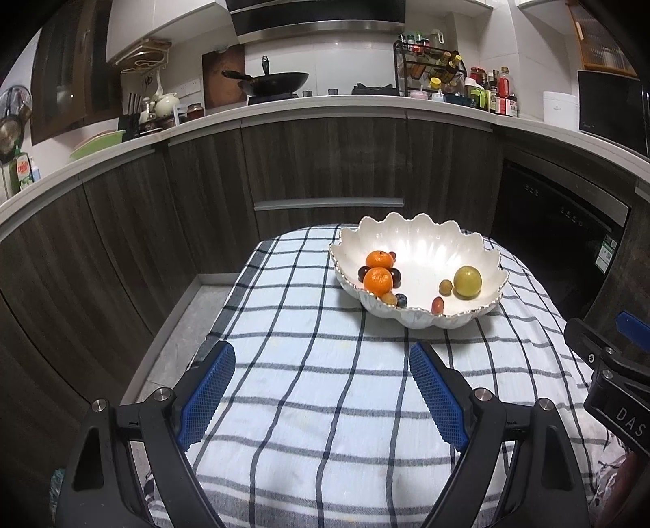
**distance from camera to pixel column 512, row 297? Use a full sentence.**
The range from the camera to pixel column 512, row 297 is 33.7 centimeters.

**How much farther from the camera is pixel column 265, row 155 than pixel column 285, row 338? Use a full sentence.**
How much farther pixel column 265, row 155 is than pixel column 285, row 338 from the camera: 49.7 centimeters.

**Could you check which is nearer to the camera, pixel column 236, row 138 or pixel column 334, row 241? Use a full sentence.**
Out of pixel column 236, row 138 and pixel column 334, row 241, closest to the camera is pixel column 334, row 241.

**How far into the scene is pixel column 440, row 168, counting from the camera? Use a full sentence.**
Pixel column 440, row 168 lies at roughly 79.0 centimeters from the camera.

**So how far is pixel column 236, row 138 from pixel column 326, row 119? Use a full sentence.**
In the real scene, pixel column 236, row 138 and pixel column 326, row 119 are separated by 33.4 centimeters, point to point.

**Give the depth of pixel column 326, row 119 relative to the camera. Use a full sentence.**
The camera's distance to pixel column 326, row 119 comes out to 73.0 centimeters.

